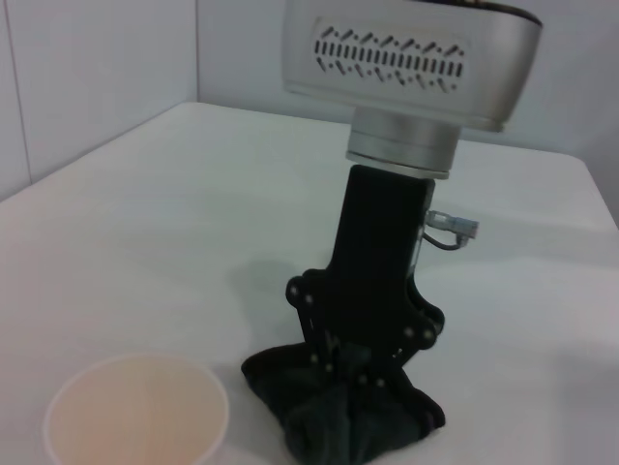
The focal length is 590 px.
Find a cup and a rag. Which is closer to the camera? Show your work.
Cup: at (135, 422), depth ≈ 27.0 cm
Rag: at (352, 422), depth ≈ 32.2 cm
Compare the depths: 27.0 < 32.2
Closer to the camera: cup
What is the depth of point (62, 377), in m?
0.372
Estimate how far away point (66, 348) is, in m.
0.396
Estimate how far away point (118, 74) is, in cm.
73.1
